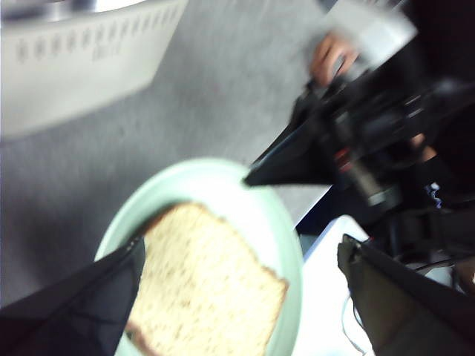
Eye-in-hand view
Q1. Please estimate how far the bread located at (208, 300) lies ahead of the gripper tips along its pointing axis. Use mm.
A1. 24

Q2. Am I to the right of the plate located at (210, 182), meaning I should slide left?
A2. Yes.

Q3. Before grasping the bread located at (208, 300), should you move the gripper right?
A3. No.

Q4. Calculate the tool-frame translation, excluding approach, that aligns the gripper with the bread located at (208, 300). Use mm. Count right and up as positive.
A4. -17, -47

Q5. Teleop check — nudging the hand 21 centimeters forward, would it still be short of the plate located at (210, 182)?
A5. No.

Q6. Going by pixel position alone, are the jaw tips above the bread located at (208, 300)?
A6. Yes.

